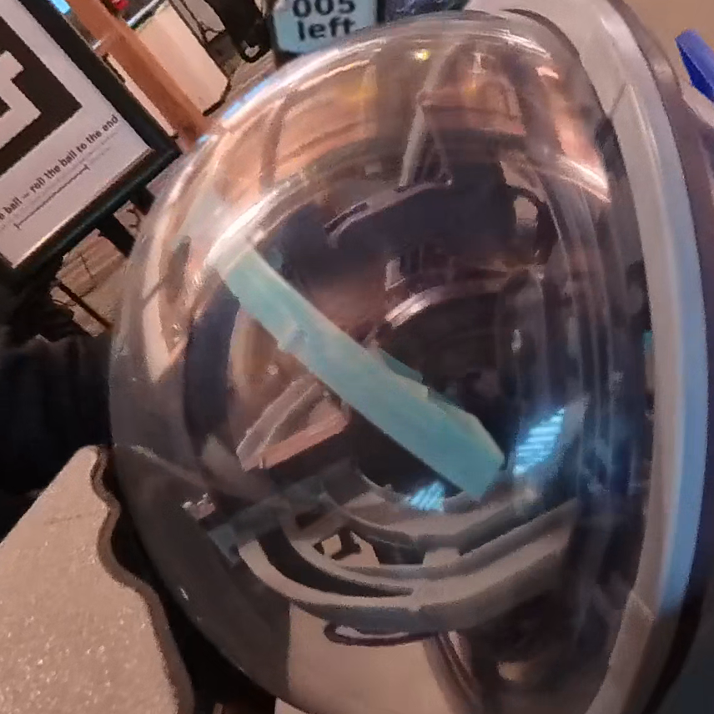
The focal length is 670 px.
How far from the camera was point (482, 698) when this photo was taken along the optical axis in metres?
0.096

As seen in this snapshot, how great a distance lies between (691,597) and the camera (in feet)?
0.252

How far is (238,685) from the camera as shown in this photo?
1.186 ft

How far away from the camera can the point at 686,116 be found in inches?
3.57

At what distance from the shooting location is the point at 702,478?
0.075 metres

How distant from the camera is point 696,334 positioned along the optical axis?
0.253 feet

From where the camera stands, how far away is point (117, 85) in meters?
0.849

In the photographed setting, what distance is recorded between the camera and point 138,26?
588.5cm

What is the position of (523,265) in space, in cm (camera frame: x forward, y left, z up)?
(10.0, -2.5, 1.2)

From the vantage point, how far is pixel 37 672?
7.8cm
